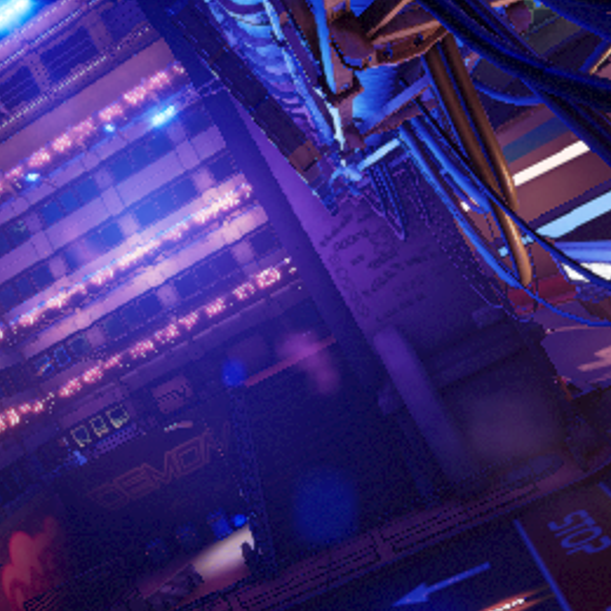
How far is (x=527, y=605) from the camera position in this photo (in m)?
19.2

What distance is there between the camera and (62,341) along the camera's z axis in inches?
1674

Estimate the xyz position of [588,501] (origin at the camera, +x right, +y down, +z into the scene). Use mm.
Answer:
(7684, 5521, 22931)

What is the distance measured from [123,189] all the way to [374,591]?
26.5 meters

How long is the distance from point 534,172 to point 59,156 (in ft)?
98.3

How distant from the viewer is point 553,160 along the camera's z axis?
1948 inches

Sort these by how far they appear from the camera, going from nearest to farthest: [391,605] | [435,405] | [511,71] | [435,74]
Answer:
[511,71] < [435,74] < [391,605] < [435,405]

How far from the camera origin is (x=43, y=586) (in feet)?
109

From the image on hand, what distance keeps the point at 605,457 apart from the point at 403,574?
7.11m

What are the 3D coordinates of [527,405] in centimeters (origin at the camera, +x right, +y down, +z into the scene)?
(734, 344, 2770)

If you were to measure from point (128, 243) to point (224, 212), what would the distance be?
576 cm

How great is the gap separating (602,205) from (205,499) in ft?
75.5

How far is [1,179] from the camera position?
135 feet

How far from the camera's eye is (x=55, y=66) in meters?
49.1

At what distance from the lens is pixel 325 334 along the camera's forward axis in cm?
4138

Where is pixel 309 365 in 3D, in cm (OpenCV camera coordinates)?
(-14, 288, 3681)

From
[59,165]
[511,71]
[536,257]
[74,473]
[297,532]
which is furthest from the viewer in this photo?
[536,257]

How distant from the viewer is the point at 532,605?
19099 mm

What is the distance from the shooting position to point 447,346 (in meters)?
28.1

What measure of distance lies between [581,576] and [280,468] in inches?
603

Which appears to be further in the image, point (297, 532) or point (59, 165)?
point (59, 165)

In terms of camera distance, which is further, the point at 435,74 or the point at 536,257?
the point at 536,257

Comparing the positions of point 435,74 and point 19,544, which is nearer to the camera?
point 435,74
